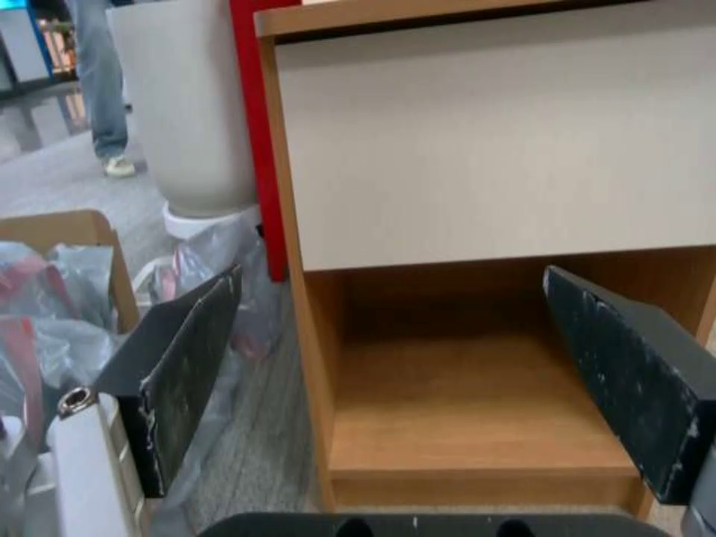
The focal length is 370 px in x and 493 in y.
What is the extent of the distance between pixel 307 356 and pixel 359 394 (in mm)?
168

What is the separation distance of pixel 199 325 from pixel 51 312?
634 millimetres

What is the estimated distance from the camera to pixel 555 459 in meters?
0.424

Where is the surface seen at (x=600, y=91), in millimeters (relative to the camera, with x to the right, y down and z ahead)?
(176, -98, 262)

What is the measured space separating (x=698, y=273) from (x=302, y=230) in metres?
0.366

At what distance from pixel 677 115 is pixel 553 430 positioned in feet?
0.984

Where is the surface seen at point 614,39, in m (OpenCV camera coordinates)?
(0.176, -0.121, 0.248)

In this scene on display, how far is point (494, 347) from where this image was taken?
569mm

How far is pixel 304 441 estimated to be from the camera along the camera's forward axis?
566mm

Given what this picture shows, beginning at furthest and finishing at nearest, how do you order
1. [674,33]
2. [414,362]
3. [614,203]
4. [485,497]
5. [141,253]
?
[141,253]
[414,362]
[485,497]
[614,203]
[674,33]

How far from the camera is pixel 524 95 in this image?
0.873 feet

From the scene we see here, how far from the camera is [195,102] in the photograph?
2.814 ft

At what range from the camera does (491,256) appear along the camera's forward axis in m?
0.320

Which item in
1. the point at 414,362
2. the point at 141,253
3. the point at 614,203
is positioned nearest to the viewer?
the point at 614,203

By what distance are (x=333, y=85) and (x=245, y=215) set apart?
771 millimetres

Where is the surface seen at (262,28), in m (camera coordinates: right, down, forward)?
(-0.069, -0.130, 0.257)

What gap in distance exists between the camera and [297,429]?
1.918ft

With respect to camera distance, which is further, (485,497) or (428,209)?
(485,497)

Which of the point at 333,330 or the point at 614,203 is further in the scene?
the point at 333,330

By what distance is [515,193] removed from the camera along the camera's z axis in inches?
11.63

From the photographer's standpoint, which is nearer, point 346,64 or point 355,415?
point 346,64

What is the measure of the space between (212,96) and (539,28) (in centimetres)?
79.6

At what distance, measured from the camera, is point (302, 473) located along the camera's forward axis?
52.6cm
